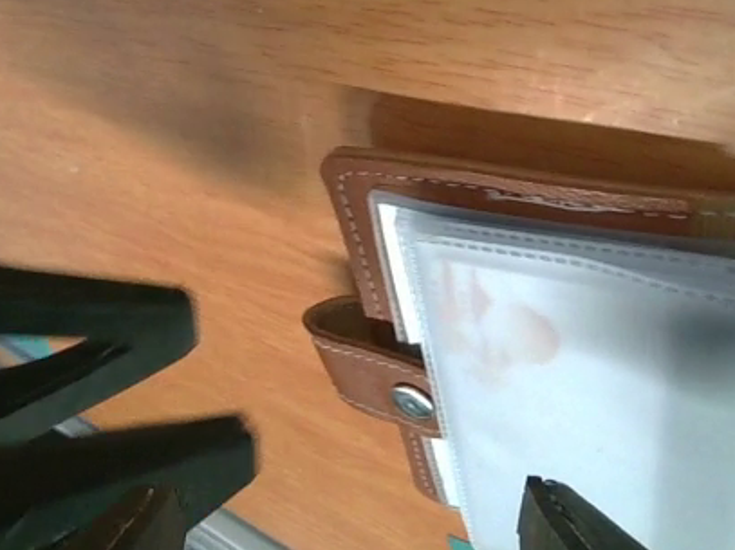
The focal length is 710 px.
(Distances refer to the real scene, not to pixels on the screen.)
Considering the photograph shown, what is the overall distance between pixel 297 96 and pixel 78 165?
94 mm

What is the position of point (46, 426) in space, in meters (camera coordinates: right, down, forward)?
(-0.068, 0.032, 0.149)

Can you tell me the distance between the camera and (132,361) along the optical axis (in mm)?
146

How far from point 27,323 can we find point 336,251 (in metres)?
0.061

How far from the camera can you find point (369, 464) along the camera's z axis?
209 millimetres

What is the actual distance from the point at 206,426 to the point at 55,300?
39 millimetres

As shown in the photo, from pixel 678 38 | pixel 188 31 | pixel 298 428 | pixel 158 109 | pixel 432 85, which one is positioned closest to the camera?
pixel 678 38

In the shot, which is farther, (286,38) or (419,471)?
(419,471)

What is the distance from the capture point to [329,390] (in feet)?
0.632

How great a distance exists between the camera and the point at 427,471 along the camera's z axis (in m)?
0.164

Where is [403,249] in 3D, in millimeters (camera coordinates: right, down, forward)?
(6, -4, 114)

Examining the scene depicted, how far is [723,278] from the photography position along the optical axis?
0.086 metres

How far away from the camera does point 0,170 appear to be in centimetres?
22.4

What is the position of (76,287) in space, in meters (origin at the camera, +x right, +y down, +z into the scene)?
(-0.054, 0.002, 0.130)

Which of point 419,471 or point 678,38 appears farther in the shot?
point 419,471

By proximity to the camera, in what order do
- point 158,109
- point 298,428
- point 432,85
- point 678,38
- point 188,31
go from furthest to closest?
point 298,428, point 158,109, point 188,31, point 432,85, point 678,38

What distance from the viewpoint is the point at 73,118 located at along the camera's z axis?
0.174 m

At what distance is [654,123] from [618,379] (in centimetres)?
3.7

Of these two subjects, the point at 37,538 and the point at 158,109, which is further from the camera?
the point at 158,109

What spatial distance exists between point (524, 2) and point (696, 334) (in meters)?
0.048

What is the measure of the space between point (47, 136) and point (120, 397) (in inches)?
6.35

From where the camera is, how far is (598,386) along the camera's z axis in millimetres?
107

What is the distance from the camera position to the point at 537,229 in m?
0.099
